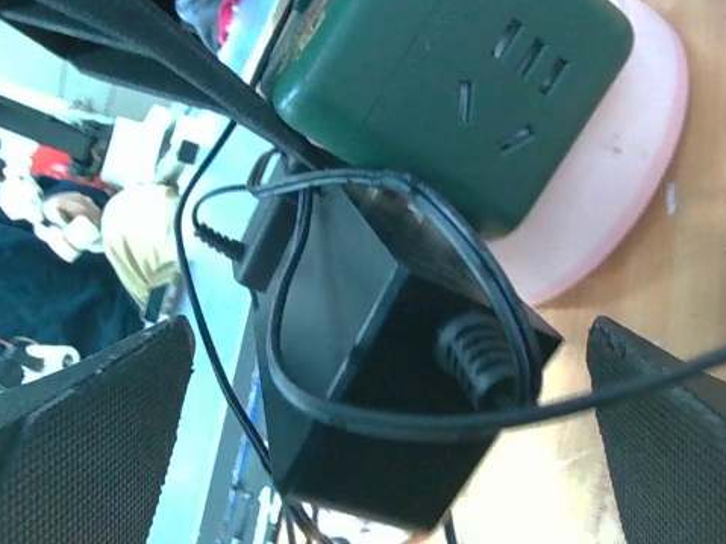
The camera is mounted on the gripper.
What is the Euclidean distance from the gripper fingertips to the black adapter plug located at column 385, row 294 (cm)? 5.8 cm.
